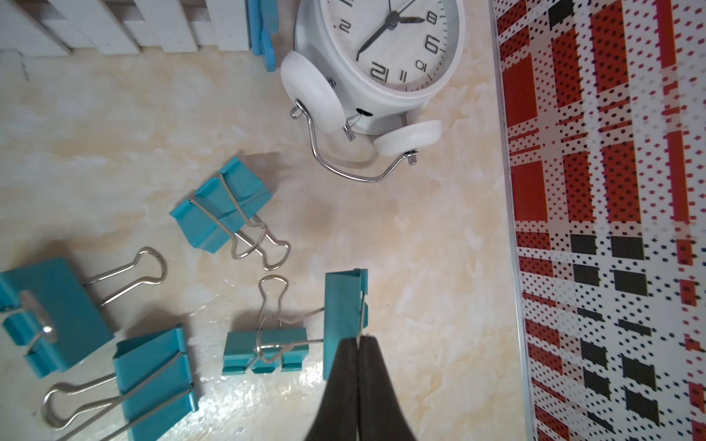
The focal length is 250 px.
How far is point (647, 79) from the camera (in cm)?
20.7
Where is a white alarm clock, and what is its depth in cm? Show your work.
Location: (376, 57)
Edge pixels: (286, 90), (439, 90)
Size in pixels = 439 − 286 = 153 px
True size ≈ 9.8 cm
Distance from the camera = focal length × true size ÷ size in pixels = 250 × 9.8 ÷ 153 = 16.0 cm
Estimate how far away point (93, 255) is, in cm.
14.2
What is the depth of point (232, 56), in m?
0.169
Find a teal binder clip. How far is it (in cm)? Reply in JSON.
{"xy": [150, 359], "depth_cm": 13.6}
